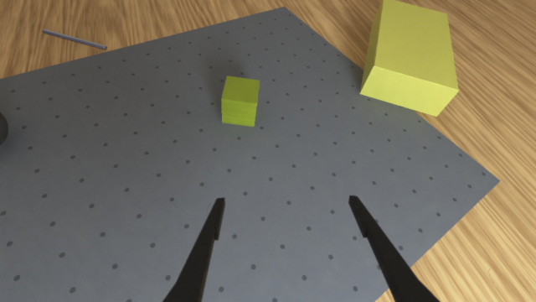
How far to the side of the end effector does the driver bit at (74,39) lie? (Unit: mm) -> Should be 215 millimetres left.
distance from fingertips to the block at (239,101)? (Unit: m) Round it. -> I estimate 0.12 metres.
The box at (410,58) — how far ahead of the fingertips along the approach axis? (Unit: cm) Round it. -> About 19 centimetres, forward only.
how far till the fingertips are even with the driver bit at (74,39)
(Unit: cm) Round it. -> 21 centimetres or so.
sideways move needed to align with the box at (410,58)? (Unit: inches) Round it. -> Estimate: 6 inches right.
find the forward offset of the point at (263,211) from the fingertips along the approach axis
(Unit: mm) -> That'd be 53 millimetres.
